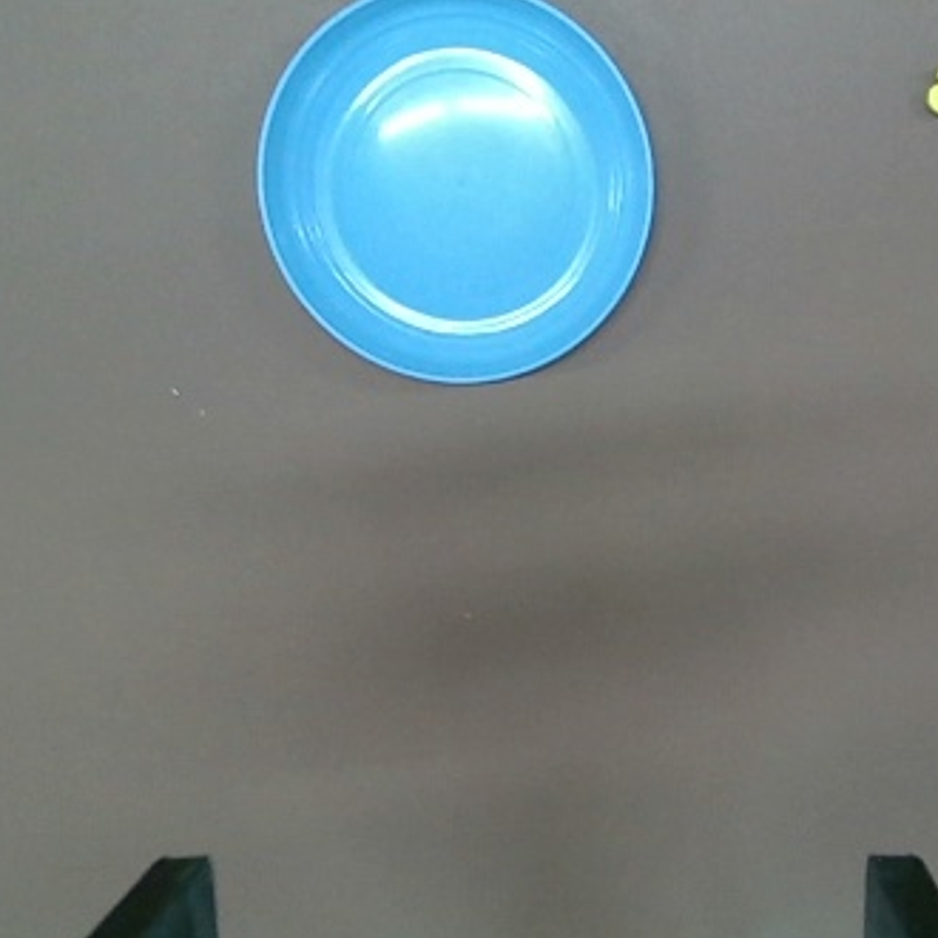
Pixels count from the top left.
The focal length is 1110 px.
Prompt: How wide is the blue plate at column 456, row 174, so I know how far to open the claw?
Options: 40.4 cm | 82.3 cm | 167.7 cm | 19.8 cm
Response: 19.8 cm

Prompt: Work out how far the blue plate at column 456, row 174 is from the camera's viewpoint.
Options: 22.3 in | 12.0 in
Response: 22.3 in

